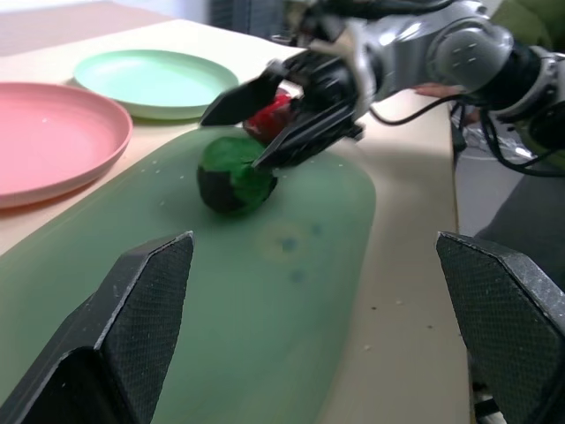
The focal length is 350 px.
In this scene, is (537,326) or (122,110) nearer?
(537,326)

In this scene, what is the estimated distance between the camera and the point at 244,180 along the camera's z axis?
0.232 m

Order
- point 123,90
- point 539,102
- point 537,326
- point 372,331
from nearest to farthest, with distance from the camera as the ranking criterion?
point 537,326, point 372,331, point 539,102, point 123,90

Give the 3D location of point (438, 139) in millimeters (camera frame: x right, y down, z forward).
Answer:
(208, -99, 463)

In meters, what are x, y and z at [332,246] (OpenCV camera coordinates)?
(0.037, 0.024, 0.260)

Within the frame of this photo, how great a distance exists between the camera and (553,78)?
0.281 meters

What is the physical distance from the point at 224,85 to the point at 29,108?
0.222 meters

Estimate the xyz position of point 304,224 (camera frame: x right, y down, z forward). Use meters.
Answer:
(0.017, 0.009, 0.272)

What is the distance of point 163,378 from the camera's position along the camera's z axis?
0.248 feet

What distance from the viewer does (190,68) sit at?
1.604ft

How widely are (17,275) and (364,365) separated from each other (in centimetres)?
20.5

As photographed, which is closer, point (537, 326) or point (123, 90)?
point (537, 326)

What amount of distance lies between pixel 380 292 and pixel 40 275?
8.32 inches

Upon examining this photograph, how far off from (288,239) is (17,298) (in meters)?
0.167

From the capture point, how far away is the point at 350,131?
247 mm

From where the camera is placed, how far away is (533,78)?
283 mm

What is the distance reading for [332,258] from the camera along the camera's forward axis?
0.820 ft

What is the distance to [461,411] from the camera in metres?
0.181

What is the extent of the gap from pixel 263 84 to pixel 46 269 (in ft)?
0.656

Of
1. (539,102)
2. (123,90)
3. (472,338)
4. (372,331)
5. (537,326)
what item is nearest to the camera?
(537,326)

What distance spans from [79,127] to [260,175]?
21.0 centimetres

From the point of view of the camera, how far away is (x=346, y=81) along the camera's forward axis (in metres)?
0.239

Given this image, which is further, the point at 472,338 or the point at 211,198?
the point at 211,198
